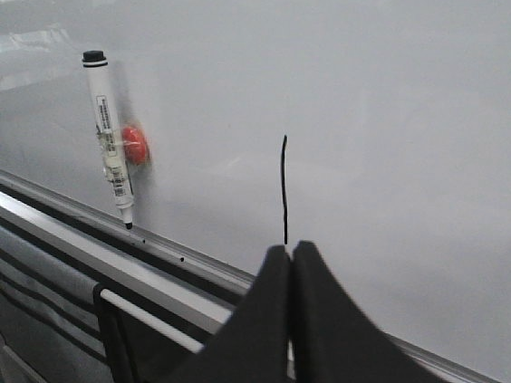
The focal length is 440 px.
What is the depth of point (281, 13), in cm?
22.4
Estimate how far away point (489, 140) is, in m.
0.187
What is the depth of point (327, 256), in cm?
26.5
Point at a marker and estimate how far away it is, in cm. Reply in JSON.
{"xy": [110, 136], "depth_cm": 31.6}
